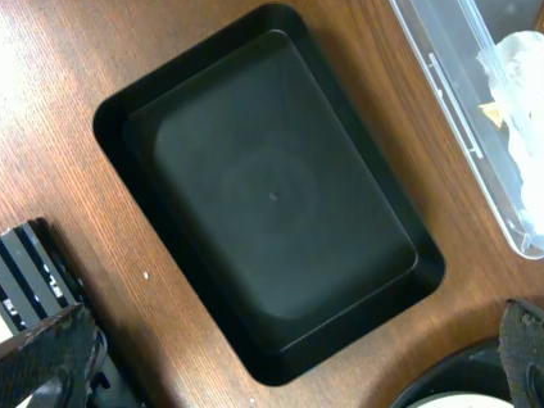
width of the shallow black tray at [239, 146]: 0.20 meters
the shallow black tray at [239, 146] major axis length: 0.28 meters
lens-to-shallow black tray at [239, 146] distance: 0.36 meters
